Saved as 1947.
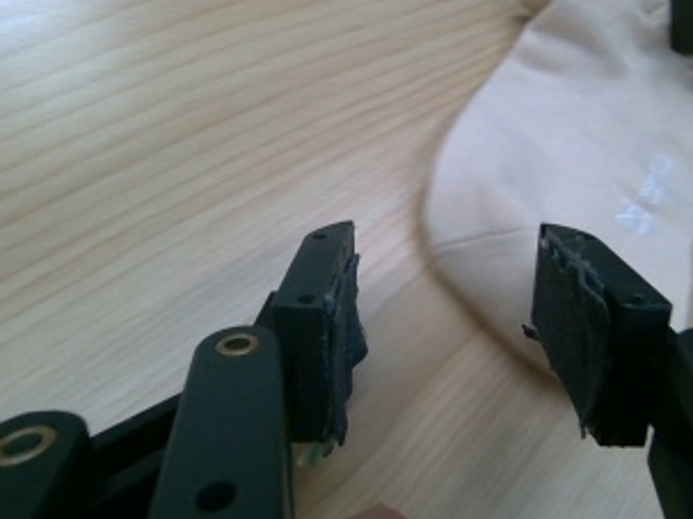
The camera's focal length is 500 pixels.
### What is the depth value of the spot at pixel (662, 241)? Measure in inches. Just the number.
5.4

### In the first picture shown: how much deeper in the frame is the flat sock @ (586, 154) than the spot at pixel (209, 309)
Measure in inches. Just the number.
1.6

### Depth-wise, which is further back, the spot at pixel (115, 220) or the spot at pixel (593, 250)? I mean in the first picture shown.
spot at pixel (115, 220)

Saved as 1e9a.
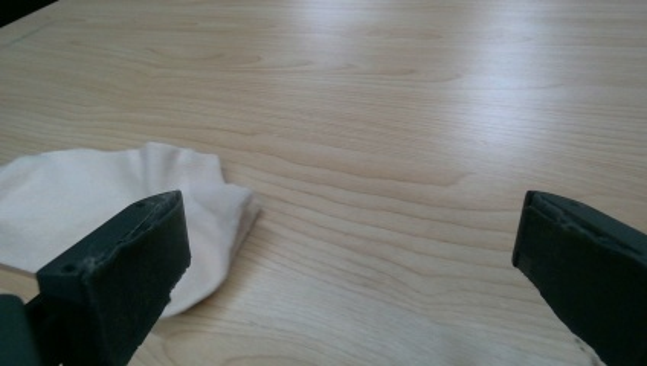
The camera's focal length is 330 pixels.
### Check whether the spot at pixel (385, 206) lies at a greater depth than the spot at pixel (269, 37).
No.

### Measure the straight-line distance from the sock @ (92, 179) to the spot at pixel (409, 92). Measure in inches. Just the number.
8.6

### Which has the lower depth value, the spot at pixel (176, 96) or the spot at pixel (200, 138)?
spot at pixel (200, 138)

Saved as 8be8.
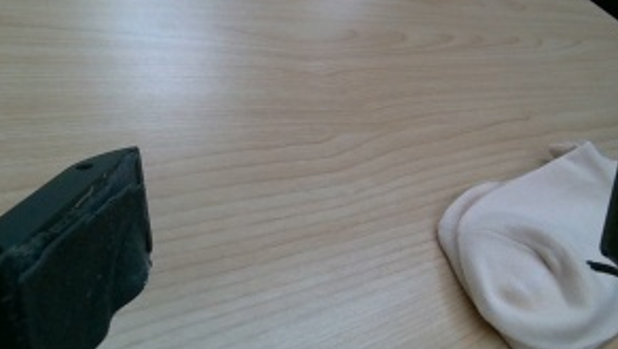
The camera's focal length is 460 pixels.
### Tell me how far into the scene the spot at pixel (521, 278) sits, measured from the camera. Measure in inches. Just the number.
7.3

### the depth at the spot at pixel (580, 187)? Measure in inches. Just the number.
9.5

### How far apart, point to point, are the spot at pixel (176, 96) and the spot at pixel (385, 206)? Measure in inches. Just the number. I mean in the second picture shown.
7.8

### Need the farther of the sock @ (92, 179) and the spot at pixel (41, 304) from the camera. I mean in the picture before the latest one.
sock @ (92, 179)

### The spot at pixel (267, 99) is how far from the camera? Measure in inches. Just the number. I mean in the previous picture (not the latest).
9.8

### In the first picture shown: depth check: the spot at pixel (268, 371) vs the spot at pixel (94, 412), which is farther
spot at pixel (94, 412)

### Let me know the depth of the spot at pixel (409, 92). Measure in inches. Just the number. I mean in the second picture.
9.2

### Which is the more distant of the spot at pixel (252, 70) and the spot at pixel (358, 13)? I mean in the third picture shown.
spot at pixel (358, 13)

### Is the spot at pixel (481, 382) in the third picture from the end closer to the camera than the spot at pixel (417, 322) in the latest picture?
Yes.

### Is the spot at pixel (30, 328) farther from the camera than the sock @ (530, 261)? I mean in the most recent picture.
No.

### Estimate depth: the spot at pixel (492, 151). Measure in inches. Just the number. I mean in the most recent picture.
10.3

